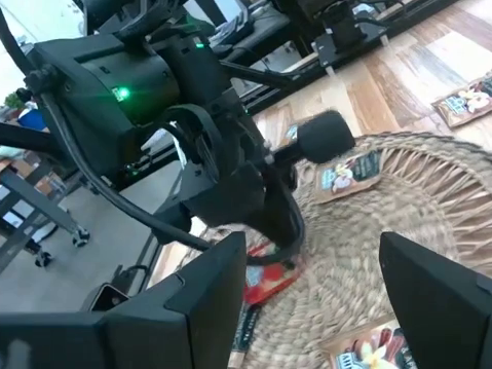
Which direction, right or left as seen by the camera, moves the red-orange flat tea sachet near (x=269, y=279) horizontally farther from the pale cream sachet near (x=350, y=175)?
left
If a gradient fades the image to black at its bottom edge, which of the red-orange flat tea sachet near (x=269, y=279) or the pale cream sachet near (x=350, y=175) would be dimmed more?
the red-orange flat tea sachet
If a scanner moves across this frame left to right, which of the pale cream sachet near (x=350, y=175) or the red-orange flat tea sachet near (x=269, y=279) gets scanned earlier?
the red-orange flat tea sachet
